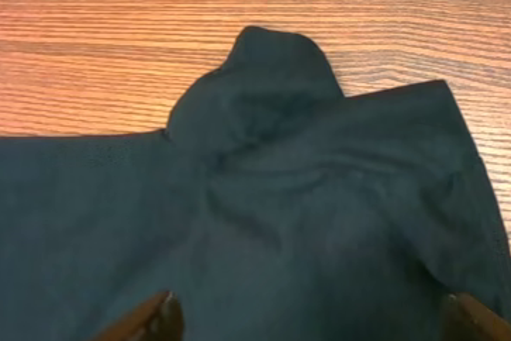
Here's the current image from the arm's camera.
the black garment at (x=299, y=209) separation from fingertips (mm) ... 183
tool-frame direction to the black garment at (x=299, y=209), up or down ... down
